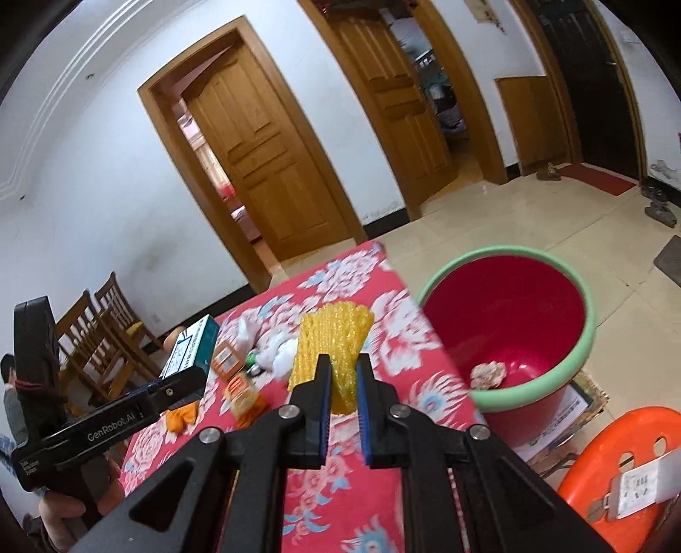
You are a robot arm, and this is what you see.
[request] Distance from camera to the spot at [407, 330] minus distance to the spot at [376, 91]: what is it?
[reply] -51.0 inches.
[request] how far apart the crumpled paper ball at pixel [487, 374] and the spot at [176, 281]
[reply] 90.7 inches.
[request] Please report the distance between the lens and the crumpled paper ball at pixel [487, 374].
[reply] 16.2 inches.
